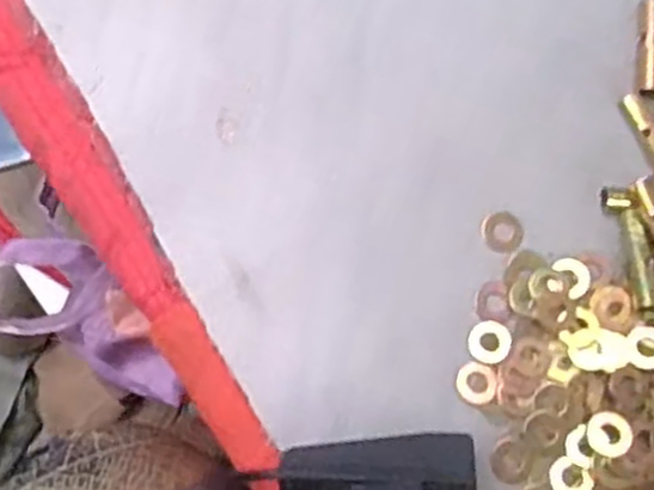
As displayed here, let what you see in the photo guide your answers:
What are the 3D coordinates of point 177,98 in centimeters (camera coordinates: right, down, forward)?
(-6.1, -6.0, 34.3)

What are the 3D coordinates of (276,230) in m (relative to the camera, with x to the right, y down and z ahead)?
(-0.020, -0.006, 0.342)

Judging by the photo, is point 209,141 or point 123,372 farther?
point 123,372

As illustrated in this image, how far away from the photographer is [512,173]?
355mm

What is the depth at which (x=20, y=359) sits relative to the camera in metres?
0.893

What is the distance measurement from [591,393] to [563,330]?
0.027 metres

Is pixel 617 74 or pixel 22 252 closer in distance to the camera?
pixel 617 74

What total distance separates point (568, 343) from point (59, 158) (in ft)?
0.731

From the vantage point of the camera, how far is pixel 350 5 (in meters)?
0.360

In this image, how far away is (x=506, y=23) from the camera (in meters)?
0.367

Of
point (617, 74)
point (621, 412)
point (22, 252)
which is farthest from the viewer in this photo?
point (22, 252)

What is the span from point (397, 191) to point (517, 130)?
5.8cm

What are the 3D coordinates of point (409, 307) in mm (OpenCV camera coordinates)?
(33, 25, 341)

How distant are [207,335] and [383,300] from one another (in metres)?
0.072

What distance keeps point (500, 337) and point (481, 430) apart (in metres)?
0.038

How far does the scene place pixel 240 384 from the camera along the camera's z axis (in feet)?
1.069

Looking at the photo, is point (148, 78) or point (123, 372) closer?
point (148, 78)

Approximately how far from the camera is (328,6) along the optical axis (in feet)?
1.174

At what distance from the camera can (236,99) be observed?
34.6 cm

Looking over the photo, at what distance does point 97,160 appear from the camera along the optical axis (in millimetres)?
348

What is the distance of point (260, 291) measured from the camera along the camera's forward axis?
1.103 feet

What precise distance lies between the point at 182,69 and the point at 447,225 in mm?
127

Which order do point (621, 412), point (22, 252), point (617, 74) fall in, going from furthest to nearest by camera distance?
point (22, 252) → point (617, 74) → point (621, 412)
